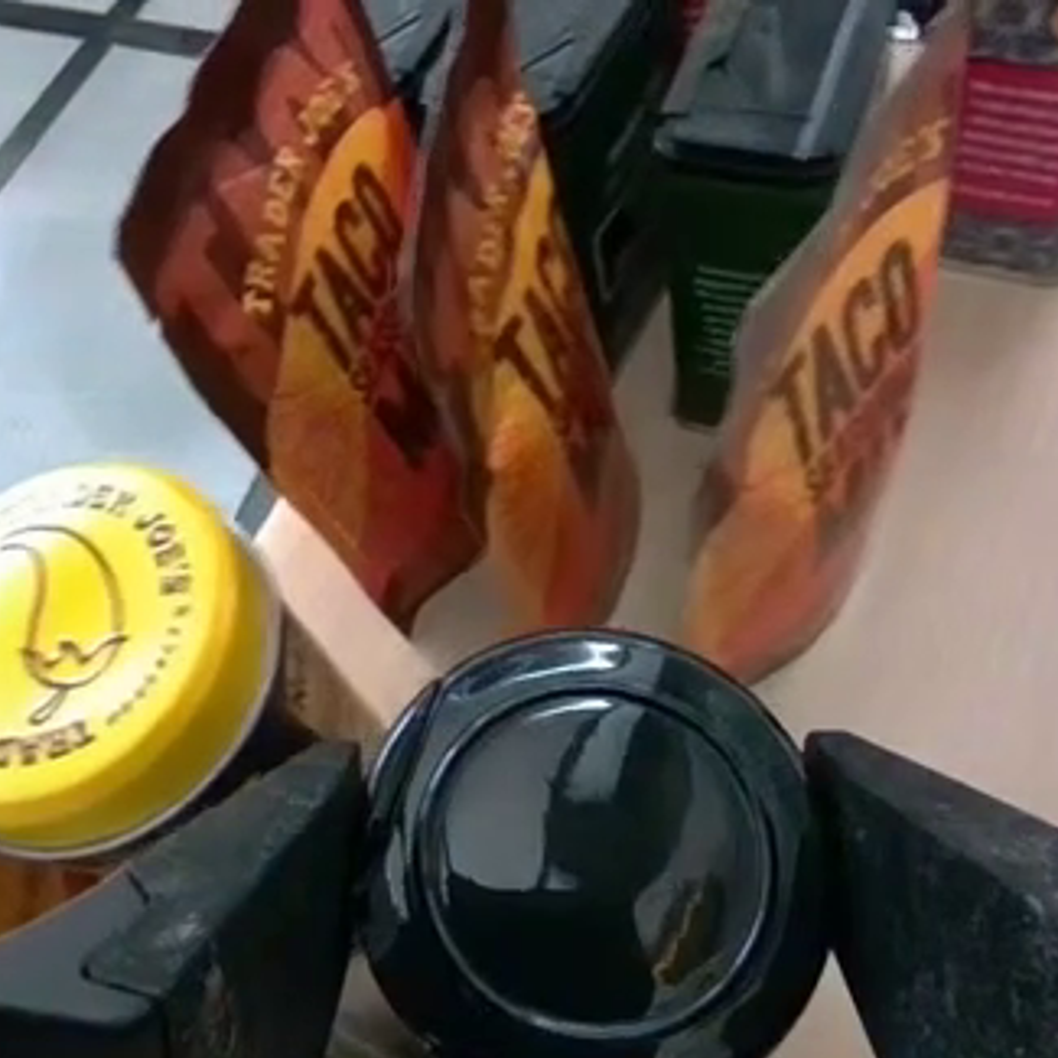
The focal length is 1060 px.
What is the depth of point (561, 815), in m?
0.094
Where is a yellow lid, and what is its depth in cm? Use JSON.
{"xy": [83, 636], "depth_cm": 12.3}
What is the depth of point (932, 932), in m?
0.080
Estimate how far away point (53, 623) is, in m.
0.125
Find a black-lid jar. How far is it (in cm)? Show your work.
Pixel: (594, 932)
Edges: (366, 877), (821, 877)
Apparent size = 821 - 366 = 455 px
True size ≈ 4.1 cm
Distance = focal length × true size / apparent size = 1060 × 4.1 / 455 = 9.6 cm
